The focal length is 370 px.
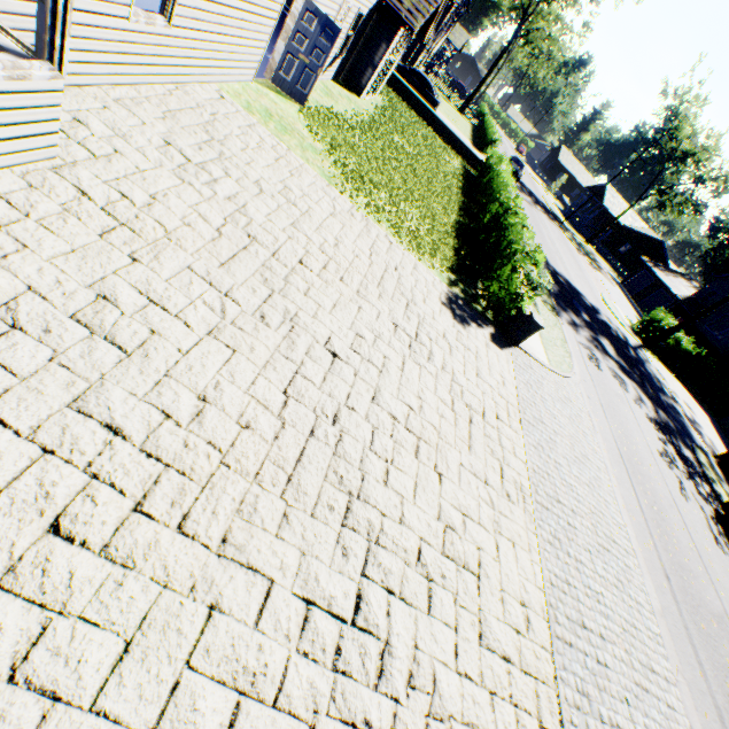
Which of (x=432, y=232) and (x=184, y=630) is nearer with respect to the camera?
(x=184, y=630)

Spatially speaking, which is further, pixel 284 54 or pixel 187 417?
pixel 284 54

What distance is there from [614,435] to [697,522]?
3869 millimetres

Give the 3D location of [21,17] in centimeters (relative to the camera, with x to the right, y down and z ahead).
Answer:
(-407, -412, 436)

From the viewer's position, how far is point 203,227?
5508 millimetres

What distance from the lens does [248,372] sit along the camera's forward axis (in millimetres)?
4514

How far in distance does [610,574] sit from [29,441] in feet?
28.6

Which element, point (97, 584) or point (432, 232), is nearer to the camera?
point (97, 584)

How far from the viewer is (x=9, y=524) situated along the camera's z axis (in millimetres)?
2571

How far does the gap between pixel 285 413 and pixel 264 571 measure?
171 cm

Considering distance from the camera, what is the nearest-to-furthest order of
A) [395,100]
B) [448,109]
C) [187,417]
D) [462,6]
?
[187,417]
[395,100]
[462,6]
[448,109]

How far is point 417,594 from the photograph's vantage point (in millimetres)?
4192

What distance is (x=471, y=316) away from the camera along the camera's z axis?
32.8 ft

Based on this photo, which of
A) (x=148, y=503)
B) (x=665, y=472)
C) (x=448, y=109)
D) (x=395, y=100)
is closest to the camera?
(x=148, y=503)

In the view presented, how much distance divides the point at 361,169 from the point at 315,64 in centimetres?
302

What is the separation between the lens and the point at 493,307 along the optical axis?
10468 millimetres

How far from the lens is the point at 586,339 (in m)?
17.0

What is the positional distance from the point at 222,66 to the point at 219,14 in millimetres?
1208

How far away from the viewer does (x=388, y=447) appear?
17.2 ft

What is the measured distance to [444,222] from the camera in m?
13.5

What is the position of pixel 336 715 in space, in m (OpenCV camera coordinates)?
(-0.23, 2.94, 3.09)

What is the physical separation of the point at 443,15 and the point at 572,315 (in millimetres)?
28846

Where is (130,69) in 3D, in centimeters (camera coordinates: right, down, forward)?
(-396, -499, 621)
